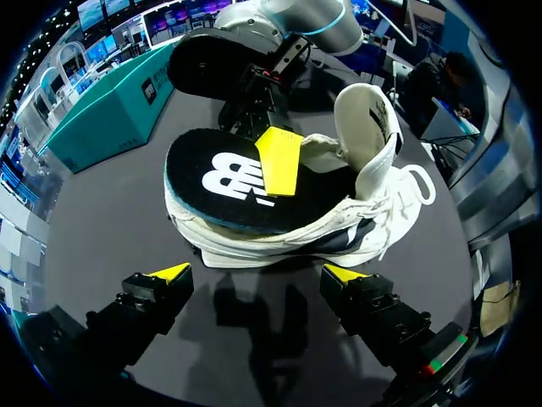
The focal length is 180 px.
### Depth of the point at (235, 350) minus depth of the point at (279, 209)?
Roughly 3.9 centimetres.

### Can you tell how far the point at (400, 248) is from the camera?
18.4 centimetres.

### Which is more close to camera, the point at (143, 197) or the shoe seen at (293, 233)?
The shoe seen at (293, 233) is closest.

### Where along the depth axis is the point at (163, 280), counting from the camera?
Looks like 6.7 centimetres.

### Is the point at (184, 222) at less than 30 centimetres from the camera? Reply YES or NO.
YES

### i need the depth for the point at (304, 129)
Depth: 28.5 centimetres.

